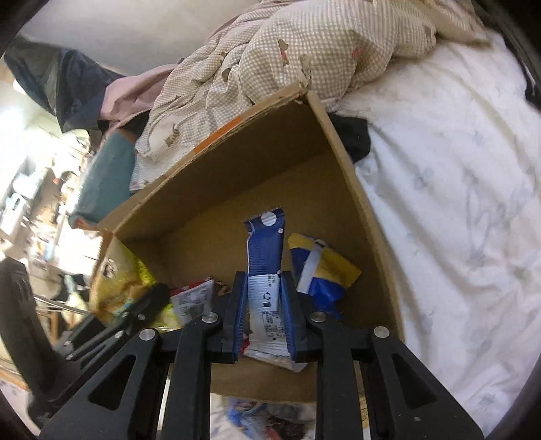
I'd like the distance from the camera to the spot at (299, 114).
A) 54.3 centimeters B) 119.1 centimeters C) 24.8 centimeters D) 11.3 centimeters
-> D)
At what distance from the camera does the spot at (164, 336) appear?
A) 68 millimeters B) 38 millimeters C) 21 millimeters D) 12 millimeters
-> A)
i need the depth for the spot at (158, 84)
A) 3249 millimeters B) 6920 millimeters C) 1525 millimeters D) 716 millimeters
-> D)
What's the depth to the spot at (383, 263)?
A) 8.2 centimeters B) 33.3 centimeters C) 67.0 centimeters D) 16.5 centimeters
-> A)
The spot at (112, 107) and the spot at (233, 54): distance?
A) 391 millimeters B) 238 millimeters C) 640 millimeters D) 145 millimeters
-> C)
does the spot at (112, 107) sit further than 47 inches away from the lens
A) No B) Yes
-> A)
